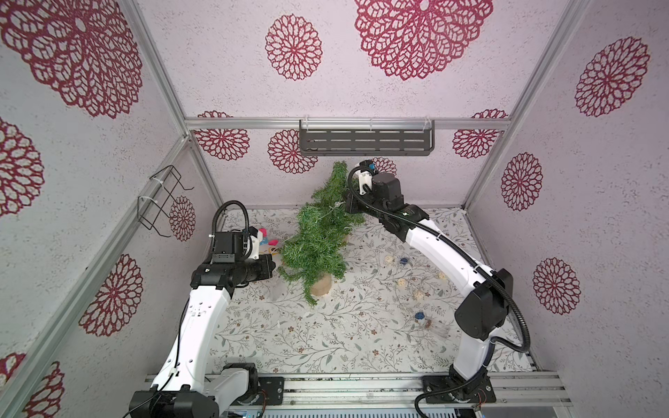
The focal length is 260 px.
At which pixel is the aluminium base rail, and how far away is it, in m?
(391, 392), 0.767 m
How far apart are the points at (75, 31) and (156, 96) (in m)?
0.271
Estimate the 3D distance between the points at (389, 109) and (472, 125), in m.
0.321
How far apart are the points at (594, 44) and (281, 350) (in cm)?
121.6
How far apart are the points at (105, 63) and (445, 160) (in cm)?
114.2
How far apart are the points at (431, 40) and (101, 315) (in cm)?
116.1
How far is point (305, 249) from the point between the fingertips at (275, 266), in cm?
11.8
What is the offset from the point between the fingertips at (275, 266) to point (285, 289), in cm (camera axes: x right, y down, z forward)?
-0.2, 11.0, 17.9
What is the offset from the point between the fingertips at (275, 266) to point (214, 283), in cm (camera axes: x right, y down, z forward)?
-6.1, -0.4, -26.6
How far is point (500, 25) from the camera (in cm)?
74.1
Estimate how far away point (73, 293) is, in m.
0.549
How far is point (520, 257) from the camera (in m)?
0.935
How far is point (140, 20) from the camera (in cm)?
71.2
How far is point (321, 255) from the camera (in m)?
0.731
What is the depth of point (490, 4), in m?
0.709
